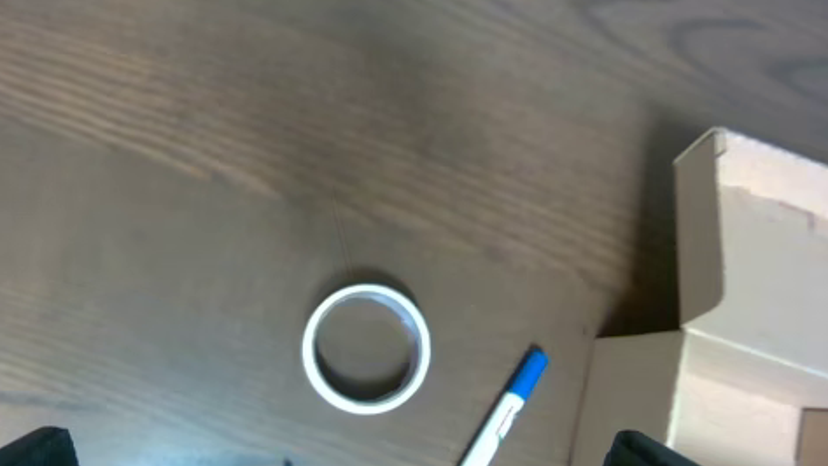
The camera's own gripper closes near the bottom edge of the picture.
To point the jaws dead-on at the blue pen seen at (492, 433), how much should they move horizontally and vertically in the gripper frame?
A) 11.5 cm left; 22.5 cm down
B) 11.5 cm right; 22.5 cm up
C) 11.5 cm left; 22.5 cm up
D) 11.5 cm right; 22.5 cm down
D

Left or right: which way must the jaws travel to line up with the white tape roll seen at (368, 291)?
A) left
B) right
B

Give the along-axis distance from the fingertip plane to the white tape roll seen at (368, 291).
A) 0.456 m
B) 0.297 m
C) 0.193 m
B

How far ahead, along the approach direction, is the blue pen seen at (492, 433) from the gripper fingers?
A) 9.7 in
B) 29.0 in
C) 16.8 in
A

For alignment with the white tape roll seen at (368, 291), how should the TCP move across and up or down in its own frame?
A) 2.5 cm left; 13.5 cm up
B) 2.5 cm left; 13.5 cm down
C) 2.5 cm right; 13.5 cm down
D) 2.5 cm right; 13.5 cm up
C

